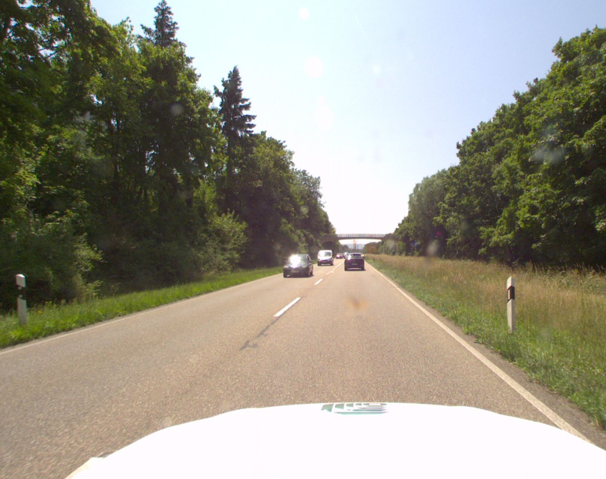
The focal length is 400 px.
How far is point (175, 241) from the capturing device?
86.2 feet

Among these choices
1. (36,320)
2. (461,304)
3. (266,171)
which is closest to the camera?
(36,320)

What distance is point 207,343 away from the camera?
7120 millimetres

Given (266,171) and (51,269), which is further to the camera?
(266,171)

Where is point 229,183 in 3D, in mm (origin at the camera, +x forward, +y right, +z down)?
(47445, -8137, -6198)

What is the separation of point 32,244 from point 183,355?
10685 millimetres

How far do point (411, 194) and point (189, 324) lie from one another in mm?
59068

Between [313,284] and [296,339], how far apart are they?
495 inches

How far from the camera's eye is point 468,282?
14.0 metres

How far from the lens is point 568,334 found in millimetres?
7277

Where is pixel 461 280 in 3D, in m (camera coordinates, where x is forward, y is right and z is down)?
(14.83, 6.17, 1.58)

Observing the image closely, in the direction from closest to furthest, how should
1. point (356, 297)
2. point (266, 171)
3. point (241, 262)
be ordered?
point (356, 297) < point (241, 262) < point (266, 171)

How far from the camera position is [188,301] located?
46.0ft

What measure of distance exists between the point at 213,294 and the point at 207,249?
50.3 feet

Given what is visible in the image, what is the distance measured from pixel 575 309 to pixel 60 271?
49.7ft

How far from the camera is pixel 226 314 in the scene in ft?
34.3

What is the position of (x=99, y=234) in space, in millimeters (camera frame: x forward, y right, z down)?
(19882, -9260, -203)

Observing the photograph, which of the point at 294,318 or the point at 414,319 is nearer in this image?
the point at 414,319

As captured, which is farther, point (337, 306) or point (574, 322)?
point (337, 306)

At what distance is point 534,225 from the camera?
24.1 m

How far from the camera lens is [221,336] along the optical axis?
7.72 m

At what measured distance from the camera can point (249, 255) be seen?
38.8 m

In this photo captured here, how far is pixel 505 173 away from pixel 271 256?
2719cm
